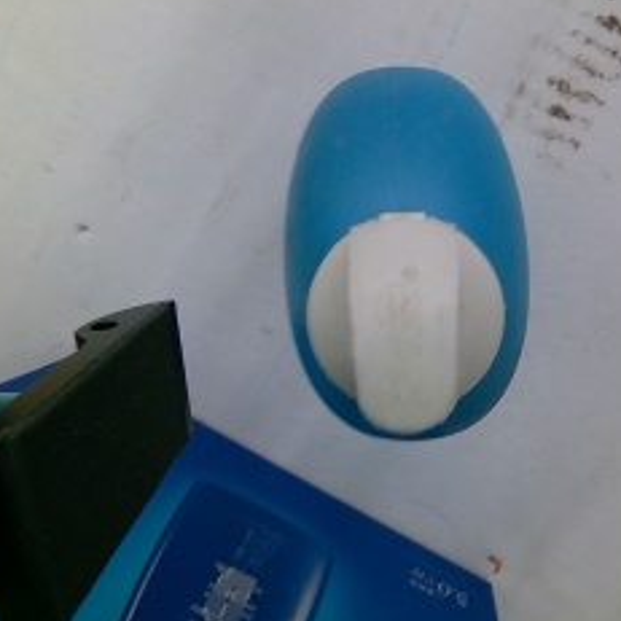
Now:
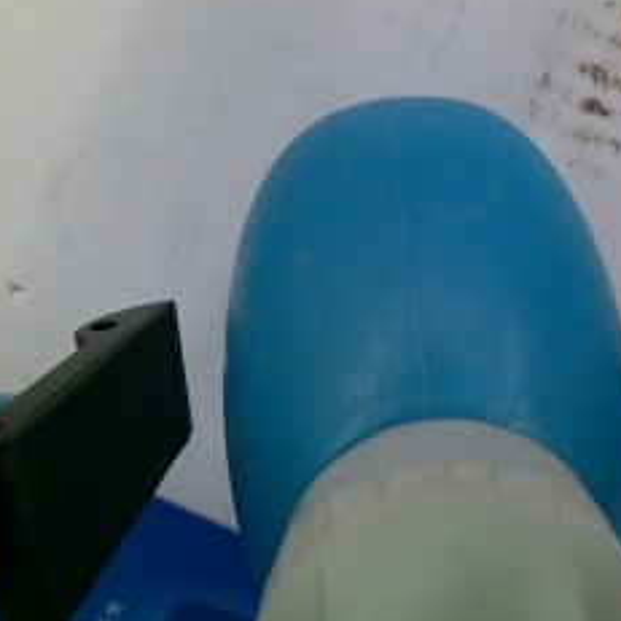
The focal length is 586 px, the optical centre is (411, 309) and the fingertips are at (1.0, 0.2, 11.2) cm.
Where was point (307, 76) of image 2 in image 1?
[333, 72]
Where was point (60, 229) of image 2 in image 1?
[124, 182]
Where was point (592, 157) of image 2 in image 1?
[555, 152]
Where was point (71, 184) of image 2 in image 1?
[136, 146]
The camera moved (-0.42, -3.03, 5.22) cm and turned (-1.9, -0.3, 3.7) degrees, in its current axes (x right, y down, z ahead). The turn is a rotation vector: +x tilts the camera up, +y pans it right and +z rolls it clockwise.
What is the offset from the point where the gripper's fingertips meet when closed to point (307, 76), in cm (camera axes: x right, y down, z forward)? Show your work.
Same point in image 1: (333, 72)
Lens distortion: small
Without the rotation = (333, 72) rotated by (1.9, 0.3, -3.7) degrees = (319, 55)
Parallax in y = 55 - 76 = -21 px
Pixels from centre = 55 - 309 = -254 px
Depth = (focal length · move down - pixels from centre · move ahead) / parallax = (586 · (-3.03) - (-254) · 5.22) / (-21) = (-1775.58 - (-1325.88)) / (-21) = -449.7 / (-21) = 21.4 cm
Right of the camera = (x - centre x) · depth / focal length = (307 - 411) · 21.4 / 586 = -3.8 cm
Down from the camera = (y - centre y) · depth / focal length = (76 - 309) · 21.4 / 586 = -8.5 cm
Offset = (right, down, depth) - fingertips = (-3.8, -8.5, 21.4) - (1.0, 0.2, 11.2) = (-4.8, -8.7, 10.2) cm
Would closing now pinch that exact spot? no
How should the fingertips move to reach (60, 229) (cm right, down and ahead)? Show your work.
Same point in image 1: (124, 182)
Lens distortion: small
Without the rotation = (124, 182) rotated by (1.9, 0.3, -3.7) degrees = (117, 181)
Parallax in x = 117 - 60 = 57 px
Pixels from centre = 117 - 411 = -294 px
Depth = (focal length · move right - pixels from centre · move ahead) / parallax = (586 · (-0.42) - (-294) · 5.22) / 57 = (-246.12 - (-1534.68)) / 57 = 1288.56 / 57 = 22.6 cm
Right of the camera = (x - centre x) · depth / focal length = (60 - 411) · 22.6 / 586 = -13.5 cm
Down from the camera = (y - centre y) · depth / focal length = (229 - 309) · 22.6 / 586 = -3.1 cm
Offset = (right, down, depth) - fingertips = (-13.5, -3.1, 22.6) - (1.0, 0.2, 11.2) = (-14.5, -3.3, 11.4) cm
Would closing now pinch that exact spot? no
